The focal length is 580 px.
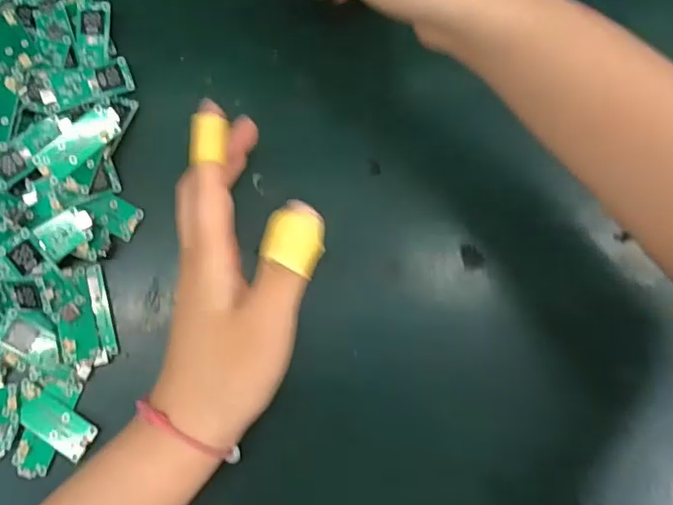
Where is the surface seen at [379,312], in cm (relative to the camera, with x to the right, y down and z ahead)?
(2.1, 3.3, 33.5)

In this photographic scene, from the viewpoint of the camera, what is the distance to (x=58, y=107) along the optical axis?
295 millimetres

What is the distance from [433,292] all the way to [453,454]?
8.6cm

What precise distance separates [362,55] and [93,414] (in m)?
0.254

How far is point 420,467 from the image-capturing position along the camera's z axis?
324 mm

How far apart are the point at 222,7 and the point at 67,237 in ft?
0.556

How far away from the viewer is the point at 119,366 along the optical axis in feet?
0.968

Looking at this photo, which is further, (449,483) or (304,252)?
(449,483)

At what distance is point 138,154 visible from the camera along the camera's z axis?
0.310 meters

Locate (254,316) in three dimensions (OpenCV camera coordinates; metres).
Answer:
(-0.034, 0.026, 0.234)

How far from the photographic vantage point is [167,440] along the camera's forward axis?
9.26 inches

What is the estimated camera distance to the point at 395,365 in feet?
1.094

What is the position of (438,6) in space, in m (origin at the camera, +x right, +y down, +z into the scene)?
(0.043, -0.110, 0.266)

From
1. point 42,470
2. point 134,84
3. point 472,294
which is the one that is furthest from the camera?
point 472,294

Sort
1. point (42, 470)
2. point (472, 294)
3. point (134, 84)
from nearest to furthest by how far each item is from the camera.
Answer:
point (42, 470) → point (134, 84) → point (472, 294)

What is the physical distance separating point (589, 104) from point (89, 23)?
258 mm

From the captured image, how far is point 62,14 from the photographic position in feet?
1.002

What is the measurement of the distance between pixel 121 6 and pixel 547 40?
0.751ft

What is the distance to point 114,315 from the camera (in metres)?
0.297

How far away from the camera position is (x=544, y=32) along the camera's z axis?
264 mm

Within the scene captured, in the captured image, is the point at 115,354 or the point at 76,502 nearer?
the point at 76,502

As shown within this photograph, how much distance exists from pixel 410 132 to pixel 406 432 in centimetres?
16.6

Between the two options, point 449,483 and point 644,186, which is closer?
point 644,186
